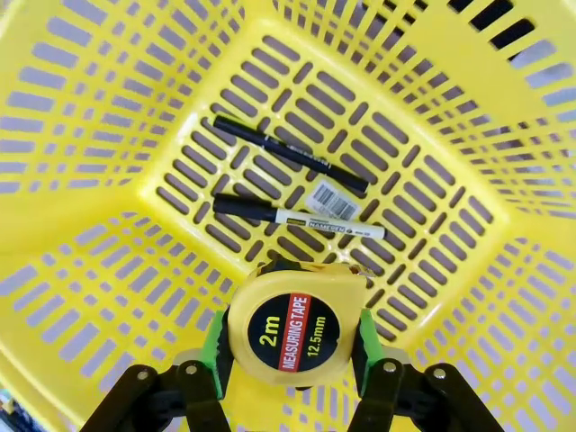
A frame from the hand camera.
(1) Nearer to camera: the round yellow tape measure @ (293, 329), or the small barcode sticker @ (328, 203)?
Solution: Going with the round yellow tape measure.
(2) Would the round yellow tape measure @ (293, 329) make it through a 4 cm-wide passage?
Solution: No
(3) I'd like the distance from the camera to the black marker @ (290, 153). Give it in cm.
Solution: Approximately 24.1 cm.
